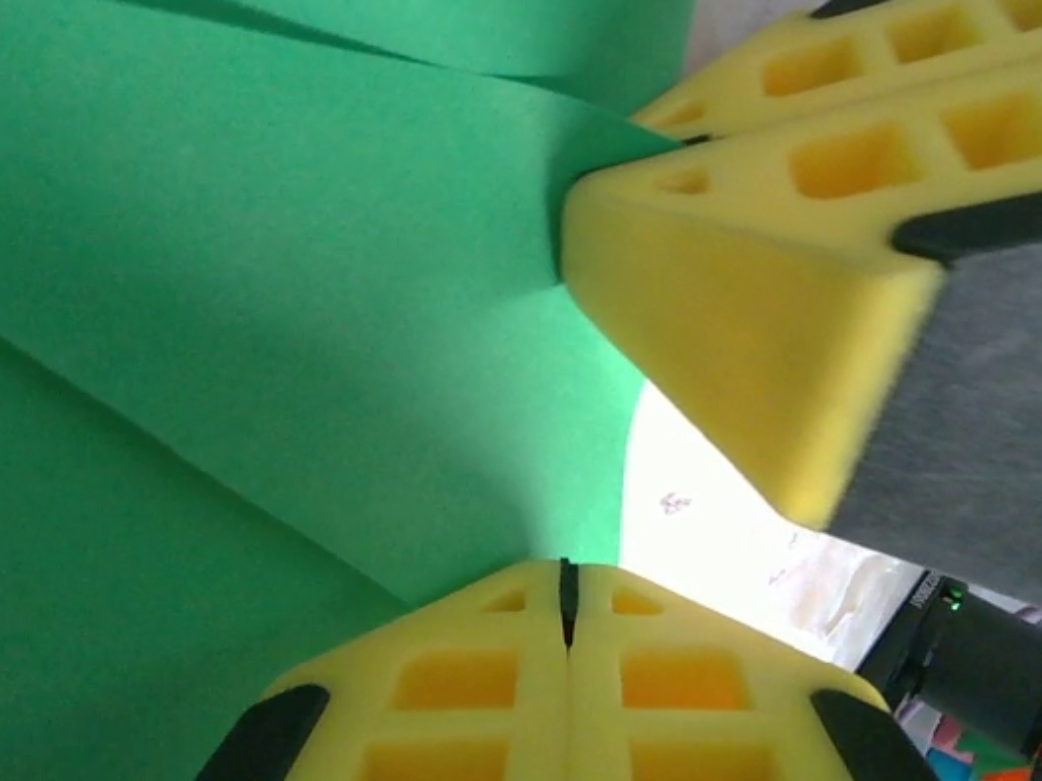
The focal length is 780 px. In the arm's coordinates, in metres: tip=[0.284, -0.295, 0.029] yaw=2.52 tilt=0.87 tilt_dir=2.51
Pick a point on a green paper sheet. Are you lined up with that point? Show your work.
Green paper sheet: pixel (131, 602)
Spot straight below the gripper: (507, 564)
Gap right in the image ≈ -0.040 m
Gap up in the image ≈ 0.022 m, after correcting for the viewing angle (in raw pixels, the point is below the landing spot)
Image right, in the arm's axes = (cos(yaw), sin(yaw)) = (cos(2.52), sin(2.52)) = (-0.813, 0.582)
Image up, in the arm's axes = (-sin(yaw), cos(yaw)) = (-0.582, -0.813)
Move = gap right × image right + gap up × image up = -0.040 × (-0.813, 0.582) + 0.022 × (-0.582, -0.813) = (0.020, -0.041) m
Target = tip + move = (0.284, -0.295) + (0.020, -0.041) = (0.304, -0.336) m
Length of the move = √(0.020² + (-0.041)²) = 0.046 m
Lined up (within 0.02 m)? 0.046 ≥ 0.02, so no
